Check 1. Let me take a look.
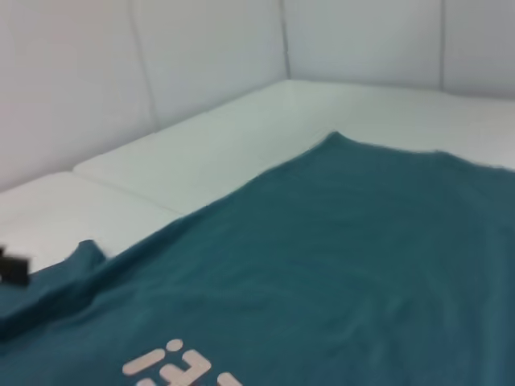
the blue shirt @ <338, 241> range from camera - 0.53 meters
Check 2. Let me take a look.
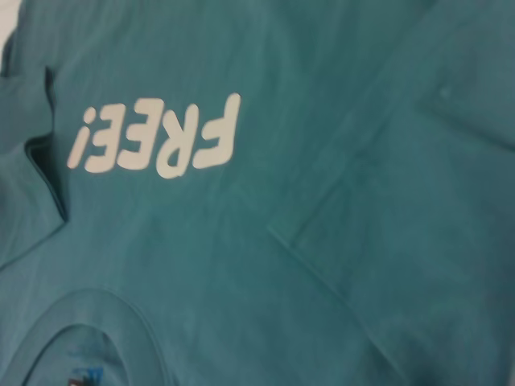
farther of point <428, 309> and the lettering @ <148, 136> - the lettering @ <148, 136>
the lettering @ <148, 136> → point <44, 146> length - 0.13 meters
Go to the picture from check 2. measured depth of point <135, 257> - 0.32 meters
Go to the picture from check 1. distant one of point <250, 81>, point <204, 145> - point <250, 81>
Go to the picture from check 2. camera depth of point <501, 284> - 0.19 meters
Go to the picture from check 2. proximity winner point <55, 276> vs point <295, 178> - point <295, 178>
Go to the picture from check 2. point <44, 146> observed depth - 0.43 meters
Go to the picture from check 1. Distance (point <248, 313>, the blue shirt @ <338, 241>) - 0.14 meters
